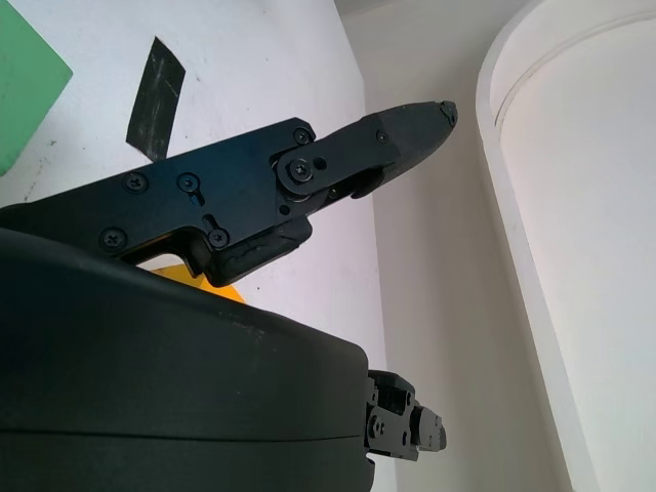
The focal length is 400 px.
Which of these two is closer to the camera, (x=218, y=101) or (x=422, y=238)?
(x=218, y=101)

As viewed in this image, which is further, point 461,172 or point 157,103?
point 461,172

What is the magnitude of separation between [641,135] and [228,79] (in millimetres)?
615

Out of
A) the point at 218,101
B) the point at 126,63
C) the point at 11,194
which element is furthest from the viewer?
the point at 218,101

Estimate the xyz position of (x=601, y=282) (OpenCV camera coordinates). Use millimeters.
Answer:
(365, 48, 551)

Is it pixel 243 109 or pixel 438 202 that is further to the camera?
pixel 438 202

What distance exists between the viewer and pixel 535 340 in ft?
1.625

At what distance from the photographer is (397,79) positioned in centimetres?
87.0

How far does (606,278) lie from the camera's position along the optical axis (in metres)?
0.551

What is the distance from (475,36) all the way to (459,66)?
0.263 ft

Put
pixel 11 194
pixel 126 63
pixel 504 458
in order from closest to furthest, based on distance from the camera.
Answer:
pixel 11 194 < pixel 126 63 < pixel 504 458

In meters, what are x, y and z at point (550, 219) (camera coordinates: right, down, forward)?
(0.326, -0.042, 0.609)

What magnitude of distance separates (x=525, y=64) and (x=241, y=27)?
1.831 ft

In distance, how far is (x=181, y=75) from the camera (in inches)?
10.70

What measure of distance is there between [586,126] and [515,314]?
33.1 centimetres

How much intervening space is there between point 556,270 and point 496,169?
0.169m

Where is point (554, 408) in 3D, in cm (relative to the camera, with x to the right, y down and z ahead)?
(25.1, 18.6, 46.1)

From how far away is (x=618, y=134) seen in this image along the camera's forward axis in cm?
61.7

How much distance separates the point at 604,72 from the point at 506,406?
1.861 feet

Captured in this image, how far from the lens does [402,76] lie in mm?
869

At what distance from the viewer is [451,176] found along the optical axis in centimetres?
71.4

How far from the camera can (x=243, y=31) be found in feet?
1.214

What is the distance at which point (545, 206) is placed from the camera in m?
0.619
